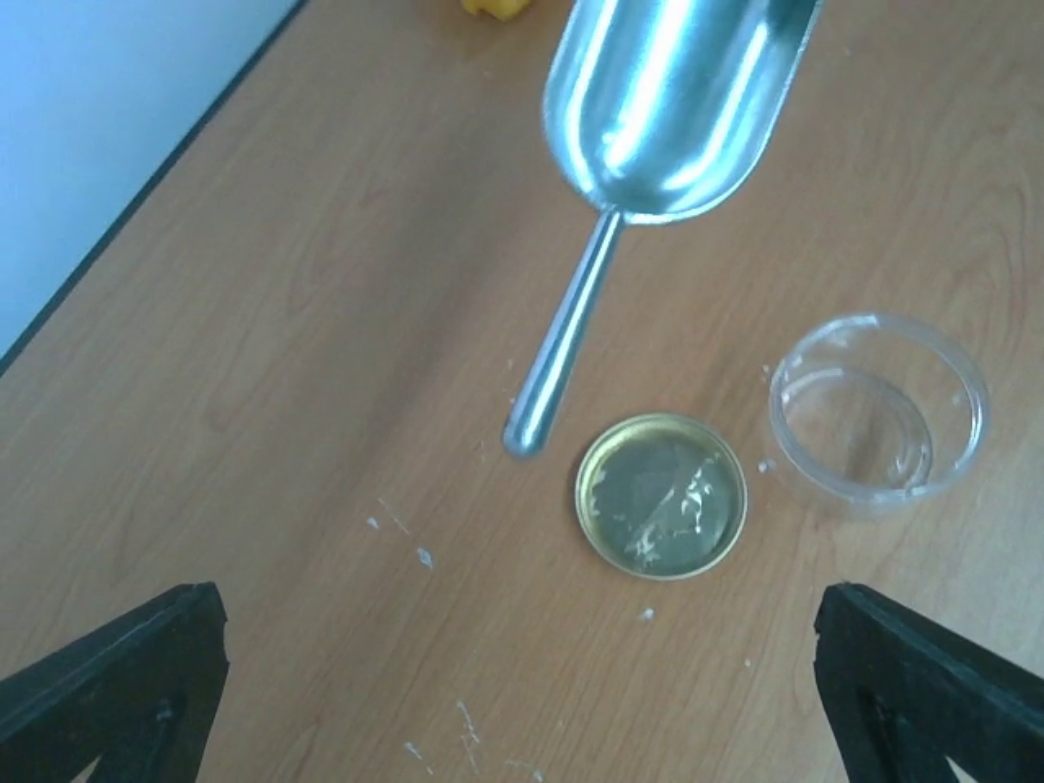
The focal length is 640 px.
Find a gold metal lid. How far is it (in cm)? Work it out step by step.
Location: (661, 485)
Opposite edges: (576, 496), (746, 496)
Size in the image = 746 - 576 = 170 px
Physical size ≈ 8.6 cm
Distance = focal length * physical size / size in the image = 640 * 8.6 / 170 = 32.4 cm
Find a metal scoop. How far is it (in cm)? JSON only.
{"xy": [664, 90], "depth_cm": 16.8}
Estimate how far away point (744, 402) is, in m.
0.342
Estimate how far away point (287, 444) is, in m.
0.399
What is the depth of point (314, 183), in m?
0.482
